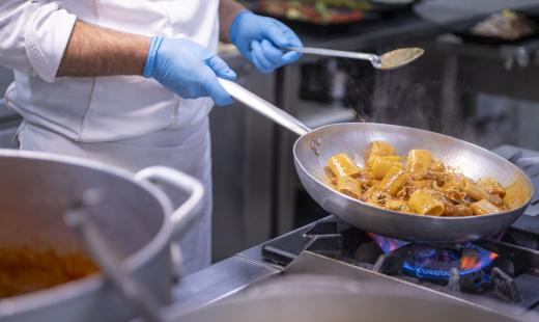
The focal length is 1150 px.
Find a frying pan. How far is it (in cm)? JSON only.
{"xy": [403, 141], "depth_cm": 154.4}
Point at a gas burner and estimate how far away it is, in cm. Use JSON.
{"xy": [437, 259], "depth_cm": 134.3}
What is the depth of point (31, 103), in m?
1.70
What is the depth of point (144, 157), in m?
1.75
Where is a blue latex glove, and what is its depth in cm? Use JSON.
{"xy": [188, 70], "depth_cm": 159.8}
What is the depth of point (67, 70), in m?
1.59
